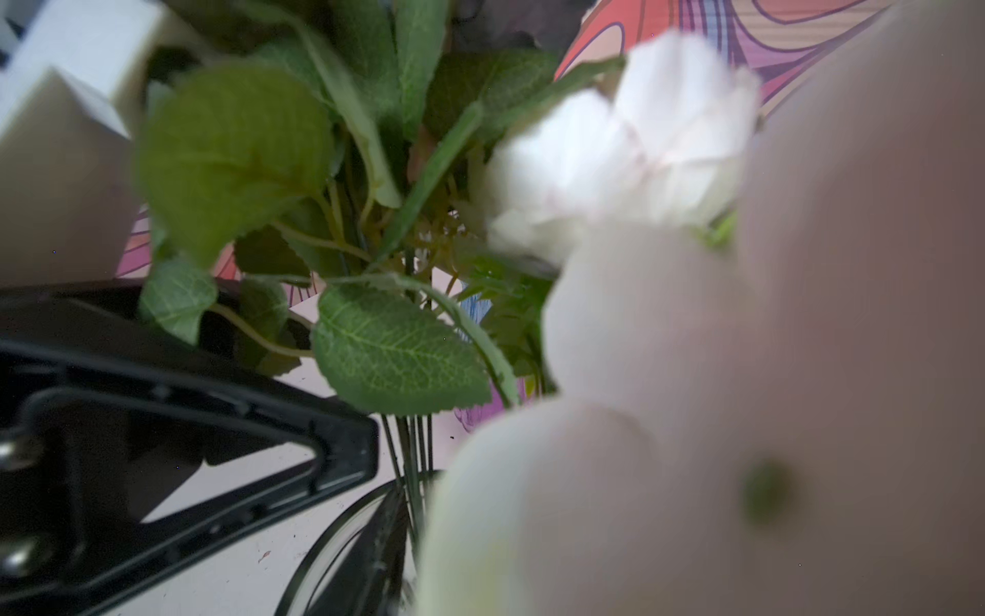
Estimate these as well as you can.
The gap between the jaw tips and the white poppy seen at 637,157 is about 8.7 centimeters.
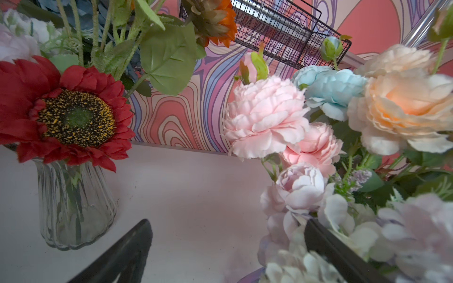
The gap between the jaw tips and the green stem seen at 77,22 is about 23.6 centimeters.
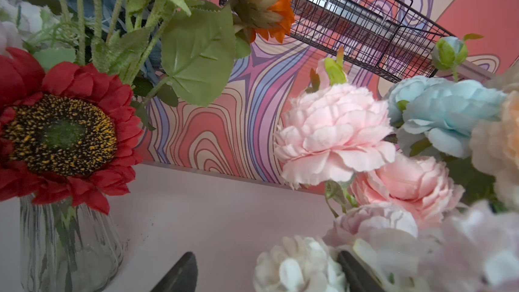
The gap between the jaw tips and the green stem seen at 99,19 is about 18.0 centimeters.
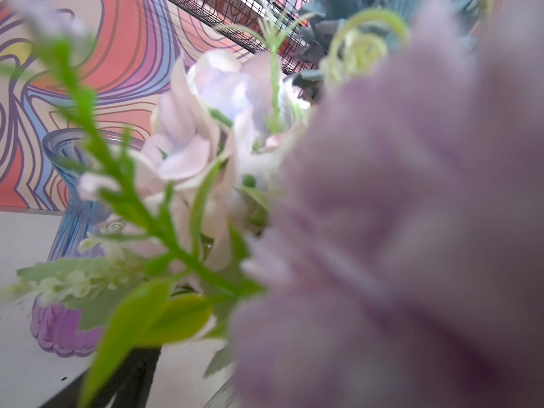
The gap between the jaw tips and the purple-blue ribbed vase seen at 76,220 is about 21.9 centimeters.
